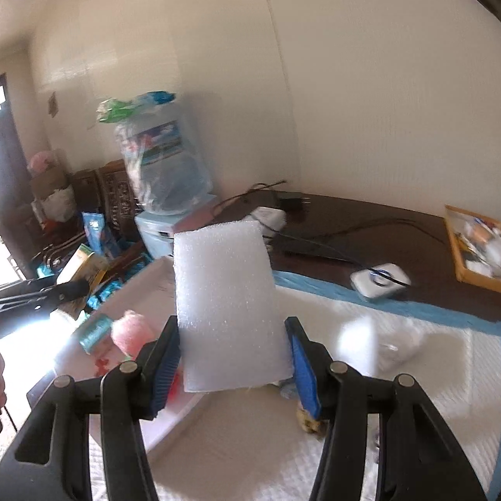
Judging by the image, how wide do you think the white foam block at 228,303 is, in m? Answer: 0.053 m.
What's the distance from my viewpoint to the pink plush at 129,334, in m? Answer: 0.303 m.
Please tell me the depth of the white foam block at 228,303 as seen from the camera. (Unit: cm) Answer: 11.5 cm.
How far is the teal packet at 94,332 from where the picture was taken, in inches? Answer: 13.0 in.
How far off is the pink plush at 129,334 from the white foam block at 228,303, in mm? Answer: 251 mm.
